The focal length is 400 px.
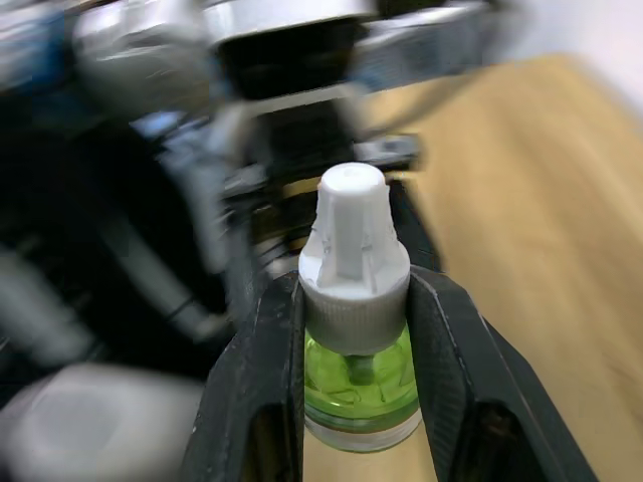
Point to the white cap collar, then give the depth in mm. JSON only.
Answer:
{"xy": [354, 291], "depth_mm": 80}

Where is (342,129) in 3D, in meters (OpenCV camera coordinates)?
(0.008, -0.042, 0.147)

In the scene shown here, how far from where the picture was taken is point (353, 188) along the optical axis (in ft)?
0.25

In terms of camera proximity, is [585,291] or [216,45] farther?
[585,291]

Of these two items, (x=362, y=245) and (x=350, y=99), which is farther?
(x=350, y=99)

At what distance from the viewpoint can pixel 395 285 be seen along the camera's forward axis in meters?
0.08

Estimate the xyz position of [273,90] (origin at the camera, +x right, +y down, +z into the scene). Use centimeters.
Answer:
(-1.6, -5.3, 13.7)

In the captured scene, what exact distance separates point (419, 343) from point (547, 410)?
27mm

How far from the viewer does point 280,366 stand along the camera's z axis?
6.1 centimetres

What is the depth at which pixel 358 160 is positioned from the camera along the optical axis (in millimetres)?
154

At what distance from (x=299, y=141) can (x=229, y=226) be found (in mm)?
42

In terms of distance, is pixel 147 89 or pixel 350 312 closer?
pixel 350 312

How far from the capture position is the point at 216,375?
0.06 metres

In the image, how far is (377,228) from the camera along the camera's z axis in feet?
0.26

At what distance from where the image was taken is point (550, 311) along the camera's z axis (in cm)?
25.3

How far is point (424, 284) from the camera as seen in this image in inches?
3.20

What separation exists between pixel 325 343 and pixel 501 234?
10.22 inches

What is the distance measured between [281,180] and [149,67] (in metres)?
0.13
